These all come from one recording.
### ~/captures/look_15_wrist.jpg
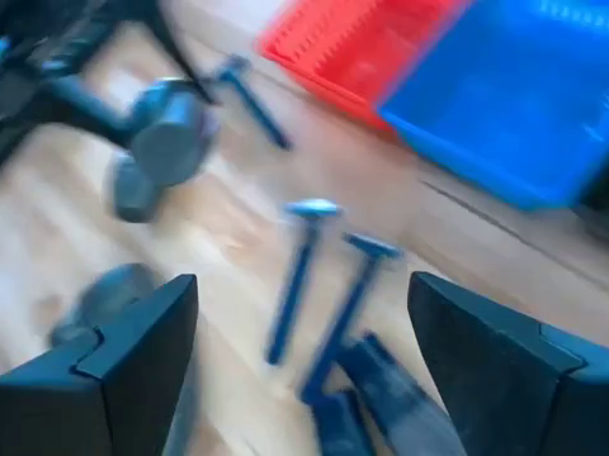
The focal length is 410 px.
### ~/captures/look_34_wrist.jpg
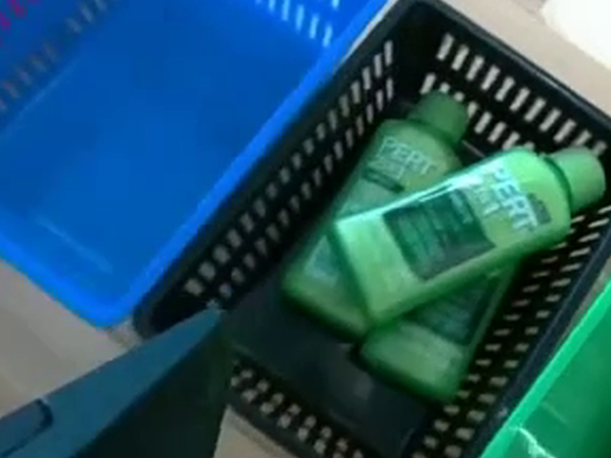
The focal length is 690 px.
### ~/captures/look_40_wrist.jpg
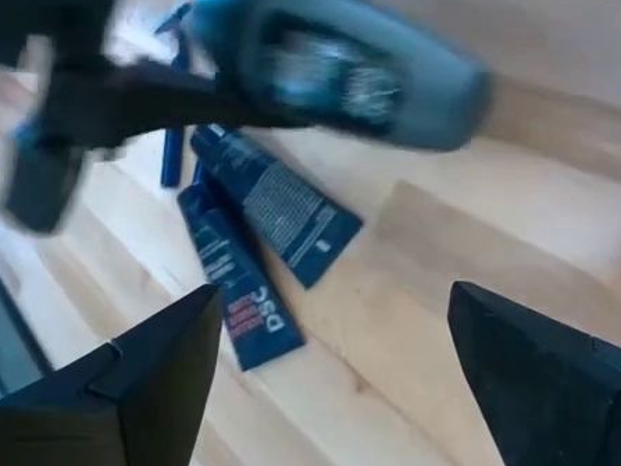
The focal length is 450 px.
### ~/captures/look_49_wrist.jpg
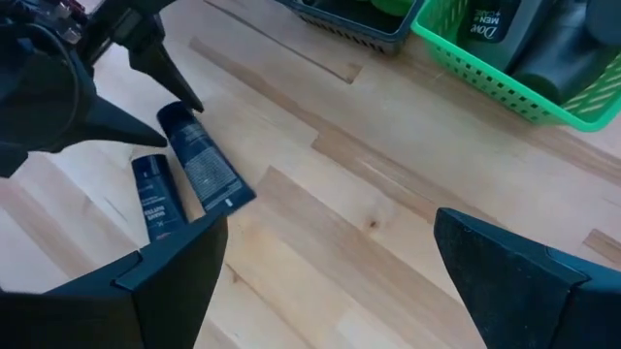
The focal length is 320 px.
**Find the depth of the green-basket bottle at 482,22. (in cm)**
About 17.9 centimeters.

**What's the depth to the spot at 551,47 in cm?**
About 17.2 centimeters.

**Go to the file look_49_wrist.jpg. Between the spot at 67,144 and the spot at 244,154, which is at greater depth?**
The spot at 244,154.

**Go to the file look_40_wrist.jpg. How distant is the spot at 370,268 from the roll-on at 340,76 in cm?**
About 9.7 centimeters.

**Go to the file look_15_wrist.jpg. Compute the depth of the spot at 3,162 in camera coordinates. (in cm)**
About 45.8 centimeters.

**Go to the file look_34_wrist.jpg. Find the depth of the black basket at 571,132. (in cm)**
About 24.6 centimeters.

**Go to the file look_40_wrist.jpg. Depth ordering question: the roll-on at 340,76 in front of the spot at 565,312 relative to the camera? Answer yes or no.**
Yes.

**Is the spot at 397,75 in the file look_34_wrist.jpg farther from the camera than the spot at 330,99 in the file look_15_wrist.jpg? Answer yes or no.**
No.

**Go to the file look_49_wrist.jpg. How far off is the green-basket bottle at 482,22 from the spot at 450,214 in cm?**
About 13.9 centimeters.

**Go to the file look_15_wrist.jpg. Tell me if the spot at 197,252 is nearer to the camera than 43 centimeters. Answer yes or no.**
Yes.

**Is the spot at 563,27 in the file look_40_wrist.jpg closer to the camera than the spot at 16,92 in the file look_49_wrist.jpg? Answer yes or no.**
No.

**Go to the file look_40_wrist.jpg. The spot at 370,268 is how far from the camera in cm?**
About 21.0 centimeters.

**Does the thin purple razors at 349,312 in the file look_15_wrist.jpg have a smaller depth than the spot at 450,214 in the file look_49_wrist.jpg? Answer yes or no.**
No.

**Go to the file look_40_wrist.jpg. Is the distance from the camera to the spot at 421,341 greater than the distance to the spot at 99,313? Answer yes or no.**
No.

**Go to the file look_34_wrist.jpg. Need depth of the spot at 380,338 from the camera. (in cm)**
About 24.2 centimeters.

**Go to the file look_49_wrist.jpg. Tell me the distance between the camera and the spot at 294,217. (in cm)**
About 24.8 centimeters.

